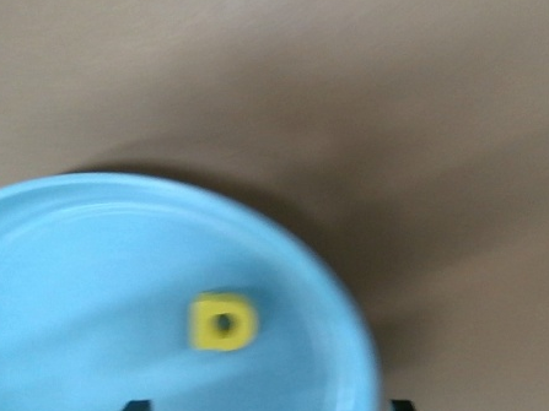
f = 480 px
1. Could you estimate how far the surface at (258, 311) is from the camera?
0.20 m
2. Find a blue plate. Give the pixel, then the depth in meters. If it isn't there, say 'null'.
(28, 307), 0.20 m
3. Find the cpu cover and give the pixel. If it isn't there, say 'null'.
null
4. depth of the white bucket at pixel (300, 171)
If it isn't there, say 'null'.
null
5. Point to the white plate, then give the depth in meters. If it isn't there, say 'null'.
null
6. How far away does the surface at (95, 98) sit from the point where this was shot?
0.18 m
